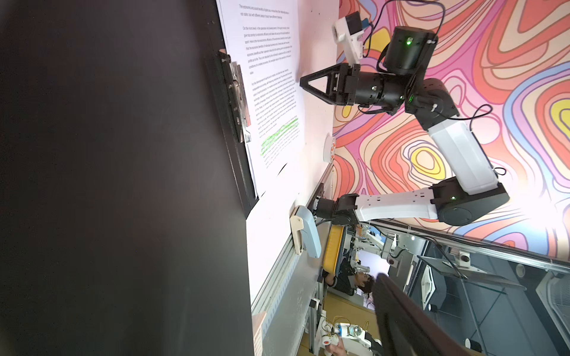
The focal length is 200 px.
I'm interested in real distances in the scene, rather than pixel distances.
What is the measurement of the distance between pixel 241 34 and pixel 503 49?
2.485ft

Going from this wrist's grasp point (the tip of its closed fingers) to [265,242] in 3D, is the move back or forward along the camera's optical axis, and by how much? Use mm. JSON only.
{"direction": "forward", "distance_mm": 287}

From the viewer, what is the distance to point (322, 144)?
68.0 centimetres

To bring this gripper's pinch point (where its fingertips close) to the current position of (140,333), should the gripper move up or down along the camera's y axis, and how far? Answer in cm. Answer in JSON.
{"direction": "down", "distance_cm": 7.2}

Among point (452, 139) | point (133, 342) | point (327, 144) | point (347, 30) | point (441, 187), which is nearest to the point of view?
point (133, 342)

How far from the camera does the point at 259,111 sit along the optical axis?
284 mm

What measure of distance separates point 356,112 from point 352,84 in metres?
0.456

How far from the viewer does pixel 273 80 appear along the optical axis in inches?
12.23

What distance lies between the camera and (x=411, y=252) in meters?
0.901

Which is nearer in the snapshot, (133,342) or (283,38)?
(133,342)

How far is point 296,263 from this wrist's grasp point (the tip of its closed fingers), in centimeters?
52.9

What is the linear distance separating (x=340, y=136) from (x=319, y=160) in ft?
0.761

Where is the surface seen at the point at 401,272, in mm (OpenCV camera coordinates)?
(519, 411, 900)

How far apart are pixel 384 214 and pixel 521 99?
1.711ft

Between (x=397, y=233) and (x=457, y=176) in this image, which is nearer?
(x=457, y=176)

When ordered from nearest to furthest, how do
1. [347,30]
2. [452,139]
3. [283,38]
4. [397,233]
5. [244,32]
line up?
[244,32]
[283,38]
[347,30]
[452,139]
[397,233]

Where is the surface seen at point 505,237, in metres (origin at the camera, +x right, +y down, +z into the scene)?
(0.829, 0.220, 0.753)

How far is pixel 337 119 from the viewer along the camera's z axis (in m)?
0.825

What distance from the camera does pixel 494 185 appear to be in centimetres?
39.6

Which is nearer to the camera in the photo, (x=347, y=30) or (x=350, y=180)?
(x=347, y=30)

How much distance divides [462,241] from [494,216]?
0.463 ft

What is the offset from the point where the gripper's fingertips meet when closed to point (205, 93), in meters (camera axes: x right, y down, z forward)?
(-0.075, -0.123, 0.093)

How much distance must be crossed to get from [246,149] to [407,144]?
2.350 ft

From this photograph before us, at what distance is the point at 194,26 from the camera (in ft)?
0.548

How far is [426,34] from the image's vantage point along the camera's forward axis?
1.067 feet

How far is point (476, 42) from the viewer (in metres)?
0.573

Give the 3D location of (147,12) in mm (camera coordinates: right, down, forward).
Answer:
(-88, -97, 126)
